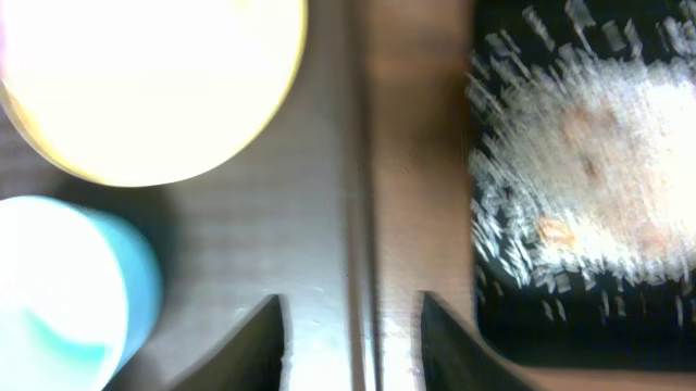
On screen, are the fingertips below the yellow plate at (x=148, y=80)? yes
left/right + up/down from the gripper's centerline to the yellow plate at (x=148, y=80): 124 millimeters left, then 45 millimeters up
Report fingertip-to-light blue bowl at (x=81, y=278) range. around 220 millimeters
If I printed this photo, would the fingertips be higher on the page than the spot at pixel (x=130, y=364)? yes
